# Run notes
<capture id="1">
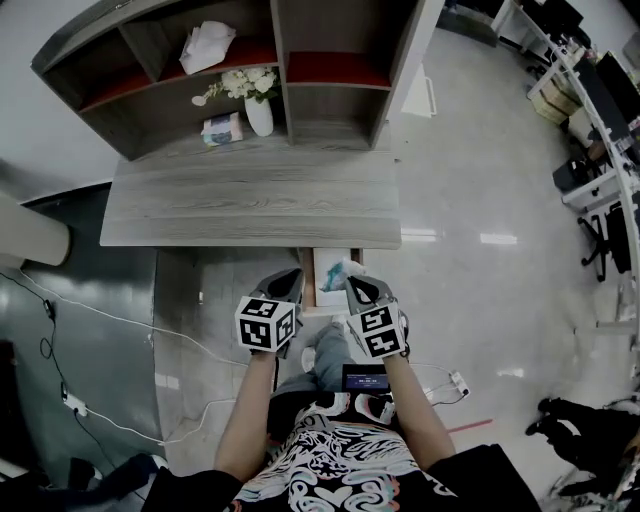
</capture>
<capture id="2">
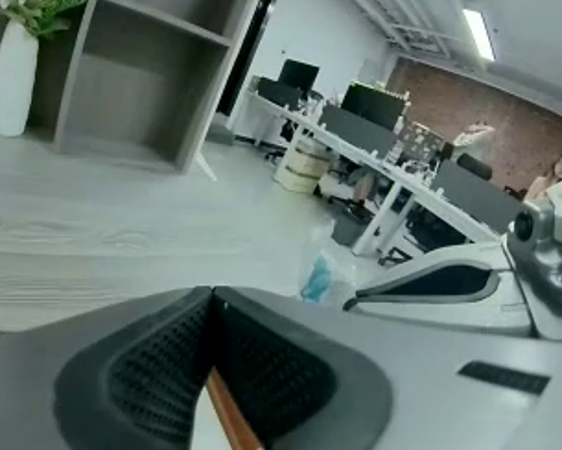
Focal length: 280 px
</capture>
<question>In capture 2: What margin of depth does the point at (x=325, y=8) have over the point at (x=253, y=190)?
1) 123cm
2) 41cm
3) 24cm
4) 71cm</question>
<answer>4)</answer>
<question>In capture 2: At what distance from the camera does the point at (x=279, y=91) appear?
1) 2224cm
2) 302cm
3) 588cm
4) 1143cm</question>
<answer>2)</answer>
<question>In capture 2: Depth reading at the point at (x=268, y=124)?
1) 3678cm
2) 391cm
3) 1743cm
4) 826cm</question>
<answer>2)</answer>
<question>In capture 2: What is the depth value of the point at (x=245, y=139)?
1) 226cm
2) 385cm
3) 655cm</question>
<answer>2)</answer>
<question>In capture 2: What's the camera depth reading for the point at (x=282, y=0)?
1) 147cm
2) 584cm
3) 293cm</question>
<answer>3)</answer>
